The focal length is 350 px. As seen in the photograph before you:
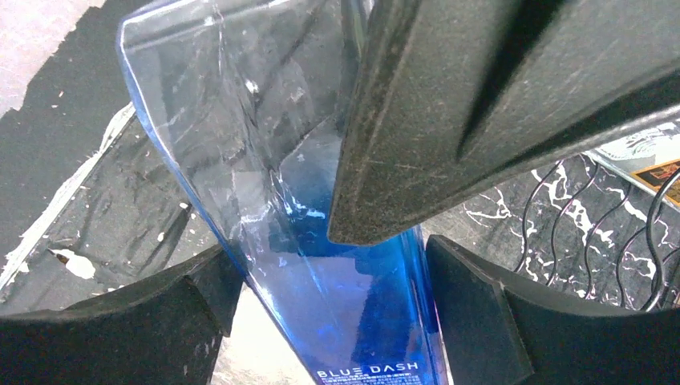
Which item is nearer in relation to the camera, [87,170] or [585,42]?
[585,42]

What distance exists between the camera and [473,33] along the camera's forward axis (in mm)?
53

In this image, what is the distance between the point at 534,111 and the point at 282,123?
0.172ft

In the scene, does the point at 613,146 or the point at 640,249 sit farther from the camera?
the point at 640,249

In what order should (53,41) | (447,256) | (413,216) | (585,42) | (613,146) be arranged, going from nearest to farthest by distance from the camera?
(585,42) → (413,216) → (447,256) → (53,41) → (613,146)

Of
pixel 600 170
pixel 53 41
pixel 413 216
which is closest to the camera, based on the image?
pixel 413 216

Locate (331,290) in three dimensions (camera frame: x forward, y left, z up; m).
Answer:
(0.104, 0.003, -0.028)

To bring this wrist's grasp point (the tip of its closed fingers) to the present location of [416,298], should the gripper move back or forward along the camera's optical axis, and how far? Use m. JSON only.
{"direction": "back", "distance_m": 0.043}

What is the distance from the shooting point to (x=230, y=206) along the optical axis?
0.092 meters

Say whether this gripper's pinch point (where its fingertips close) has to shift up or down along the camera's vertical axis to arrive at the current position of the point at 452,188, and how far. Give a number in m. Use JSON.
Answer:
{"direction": "up", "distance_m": 0.021}

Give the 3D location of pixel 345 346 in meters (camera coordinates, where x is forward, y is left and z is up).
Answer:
(0.116, -0.002, -0.051)

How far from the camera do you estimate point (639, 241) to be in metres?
0.322

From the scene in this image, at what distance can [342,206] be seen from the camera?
7.8cm

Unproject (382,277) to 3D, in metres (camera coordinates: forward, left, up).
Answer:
(0.100, -0.012, -0.023)

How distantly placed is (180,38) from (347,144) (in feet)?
0.145

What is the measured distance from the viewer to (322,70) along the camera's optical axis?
0.075 metres

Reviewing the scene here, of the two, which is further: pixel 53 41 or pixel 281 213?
pixel 53 41

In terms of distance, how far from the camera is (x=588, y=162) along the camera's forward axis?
306mm

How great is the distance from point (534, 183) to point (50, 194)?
0.358 metres

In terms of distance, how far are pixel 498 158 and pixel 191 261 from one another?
9.2 cm

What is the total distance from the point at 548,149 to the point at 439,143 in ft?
0.071

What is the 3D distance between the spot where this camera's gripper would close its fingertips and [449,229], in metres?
0.159

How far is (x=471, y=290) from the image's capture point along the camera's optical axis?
0.314ft

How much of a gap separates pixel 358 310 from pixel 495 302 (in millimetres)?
42

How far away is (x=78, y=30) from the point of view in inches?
8.56

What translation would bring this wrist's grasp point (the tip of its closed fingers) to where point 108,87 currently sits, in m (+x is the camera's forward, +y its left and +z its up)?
(0.073, 0.148, 0.089)

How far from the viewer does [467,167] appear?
0.072 m
